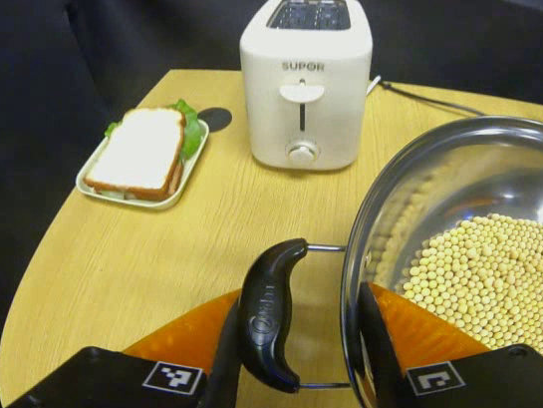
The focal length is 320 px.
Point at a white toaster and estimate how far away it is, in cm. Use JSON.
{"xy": [305, 38], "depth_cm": 25.4}
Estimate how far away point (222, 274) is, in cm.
24.5
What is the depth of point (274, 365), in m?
0.100
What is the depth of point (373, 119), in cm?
42.1
